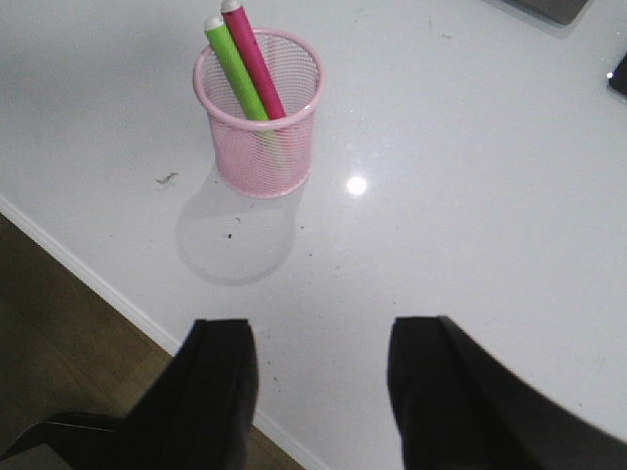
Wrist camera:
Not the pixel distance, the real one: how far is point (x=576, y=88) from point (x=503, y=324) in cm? 25.8
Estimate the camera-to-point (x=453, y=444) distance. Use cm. 8.1
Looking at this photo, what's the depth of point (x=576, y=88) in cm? 47.7
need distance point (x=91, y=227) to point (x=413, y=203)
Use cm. 25.6
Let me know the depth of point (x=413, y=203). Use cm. 41.0
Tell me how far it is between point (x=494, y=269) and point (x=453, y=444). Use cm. 32.9
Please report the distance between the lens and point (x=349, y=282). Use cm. 37.6
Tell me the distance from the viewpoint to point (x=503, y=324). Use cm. 36.9
